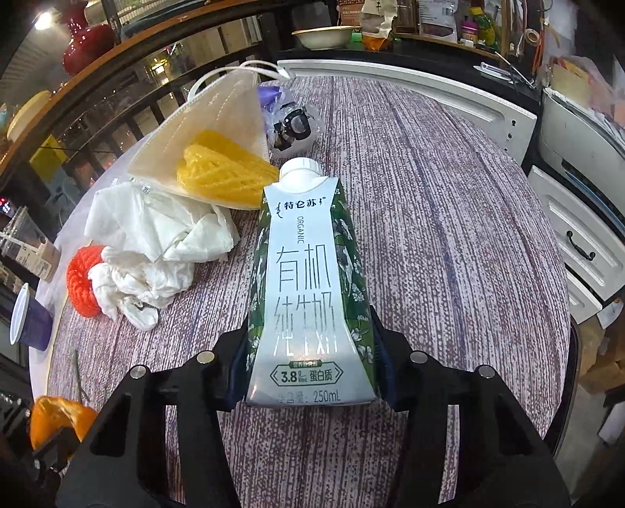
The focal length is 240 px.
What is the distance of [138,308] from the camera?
0.485 feet

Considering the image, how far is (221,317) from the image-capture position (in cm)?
14.5

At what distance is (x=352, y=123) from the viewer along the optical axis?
10.15 inches

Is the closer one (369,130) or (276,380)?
(276,380)

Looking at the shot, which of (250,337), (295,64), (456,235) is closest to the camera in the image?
(250,337)

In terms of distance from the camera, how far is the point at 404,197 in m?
0.18

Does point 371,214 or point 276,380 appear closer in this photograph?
point 276,380

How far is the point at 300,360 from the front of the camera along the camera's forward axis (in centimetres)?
7.7

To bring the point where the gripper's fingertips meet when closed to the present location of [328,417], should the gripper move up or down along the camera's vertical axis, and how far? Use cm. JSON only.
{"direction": "down", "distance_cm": 4.8}

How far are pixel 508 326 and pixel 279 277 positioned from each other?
139 millimetres

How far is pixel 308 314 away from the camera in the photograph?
8.6cm

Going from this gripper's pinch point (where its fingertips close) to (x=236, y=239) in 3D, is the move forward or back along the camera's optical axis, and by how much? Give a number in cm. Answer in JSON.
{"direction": "forward", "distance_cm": 3.5}

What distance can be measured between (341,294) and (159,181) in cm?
12.1

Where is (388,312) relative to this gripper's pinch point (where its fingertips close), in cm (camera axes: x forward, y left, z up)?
(0.1, -4.2, 0.3)

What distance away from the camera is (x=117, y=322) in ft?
0.51

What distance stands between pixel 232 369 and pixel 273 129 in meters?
0.19

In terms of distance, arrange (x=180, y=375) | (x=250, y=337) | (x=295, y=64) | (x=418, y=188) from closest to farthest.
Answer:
(x=180, y=375)
(x=250, y=337)
(x=418, y=188)
(x=295, y=64)

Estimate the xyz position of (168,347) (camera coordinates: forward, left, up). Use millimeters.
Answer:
(138, 102, -66)

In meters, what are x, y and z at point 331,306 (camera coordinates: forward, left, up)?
(0.087, -0.006, -0.020)

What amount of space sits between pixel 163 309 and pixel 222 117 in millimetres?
145

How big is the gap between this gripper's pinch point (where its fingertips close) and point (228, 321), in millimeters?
58

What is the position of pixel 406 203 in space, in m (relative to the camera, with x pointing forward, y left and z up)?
(0.174, -0.072, 0.039)

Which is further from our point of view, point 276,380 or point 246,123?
point 246,123

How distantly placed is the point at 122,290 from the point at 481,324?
0.24 meters

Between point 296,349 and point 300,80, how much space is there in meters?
0.52

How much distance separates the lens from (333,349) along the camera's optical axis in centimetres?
7.8

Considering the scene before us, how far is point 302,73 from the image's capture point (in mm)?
609
